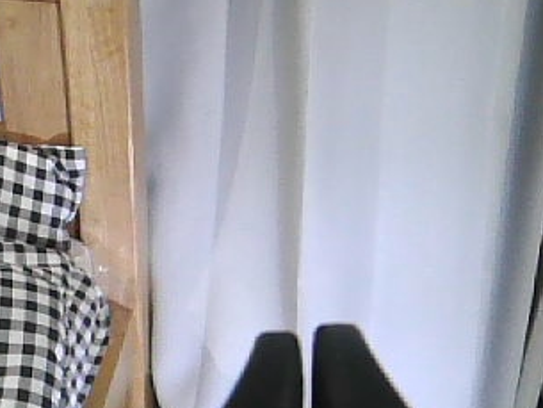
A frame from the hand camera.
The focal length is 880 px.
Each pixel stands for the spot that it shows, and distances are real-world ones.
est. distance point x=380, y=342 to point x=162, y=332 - 0.259 m
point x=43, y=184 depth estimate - 0.873 m
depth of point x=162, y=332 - 1.049 m
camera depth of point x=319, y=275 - 0.989 m
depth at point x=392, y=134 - 0.962 m
